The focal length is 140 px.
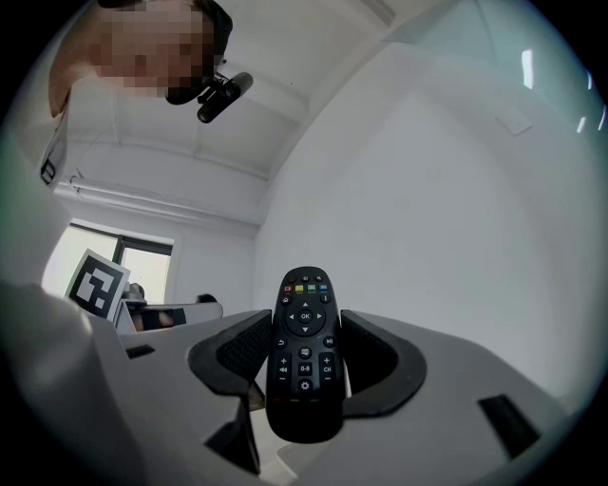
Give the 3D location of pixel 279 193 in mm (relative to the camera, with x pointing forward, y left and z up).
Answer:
(1432, 281, 494)

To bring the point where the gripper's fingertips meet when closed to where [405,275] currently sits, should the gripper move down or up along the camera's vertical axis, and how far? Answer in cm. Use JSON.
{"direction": "down", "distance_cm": 5.2}

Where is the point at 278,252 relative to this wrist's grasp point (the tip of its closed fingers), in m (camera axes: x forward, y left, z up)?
(1.066, 0.226, -0.041)

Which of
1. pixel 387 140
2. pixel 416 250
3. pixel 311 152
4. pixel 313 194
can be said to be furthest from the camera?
pixel 311 152

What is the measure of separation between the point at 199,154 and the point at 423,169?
278.1cm

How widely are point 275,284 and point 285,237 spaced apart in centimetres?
38.6

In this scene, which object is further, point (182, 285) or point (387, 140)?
point (182, 285)

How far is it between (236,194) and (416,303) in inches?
91.84

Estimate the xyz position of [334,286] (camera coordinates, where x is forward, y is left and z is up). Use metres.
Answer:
(0.603, -0.122, -0.199)

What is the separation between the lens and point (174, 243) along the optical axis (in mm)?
1372

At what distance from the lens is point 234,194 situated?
1965mm

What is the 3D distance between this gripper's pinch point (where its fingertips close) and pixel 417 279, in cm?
40.2

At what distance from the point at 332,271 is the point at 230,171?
2.355 metres

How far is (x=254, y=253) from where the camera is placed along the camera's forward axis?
73.22 inches

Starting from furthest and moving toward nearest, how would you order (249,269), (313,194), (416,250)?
(249,269)
(313,194)
(416,250)

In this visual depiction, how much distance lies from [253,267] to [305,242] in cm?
123.8

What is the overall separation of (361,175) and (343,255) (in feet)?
1.197

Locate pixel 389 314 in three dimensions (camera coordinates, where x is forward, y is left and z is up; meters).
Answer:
(0.386, -0.258, -0.233)

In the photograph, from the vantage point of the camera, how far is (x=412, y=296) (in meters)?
0.342

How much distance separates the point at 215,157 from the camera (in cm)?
193.5

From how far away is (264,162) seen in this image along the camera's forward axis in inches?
91.16

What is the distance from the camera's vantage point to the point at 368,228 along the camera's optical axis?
1.692 feet

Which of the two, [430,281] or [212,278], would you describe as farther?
[212,278]

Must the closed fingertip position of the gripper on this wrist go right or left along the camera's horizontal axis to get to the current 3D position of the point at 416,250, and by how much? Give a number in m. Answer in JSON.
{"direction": "right", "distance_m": 0.327}

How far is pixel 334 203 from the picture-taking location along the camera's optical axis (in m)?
0.696

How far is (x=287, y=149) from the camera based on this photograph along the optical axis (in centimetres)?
193.7

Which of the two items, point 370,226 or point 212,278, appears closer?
point 370,226
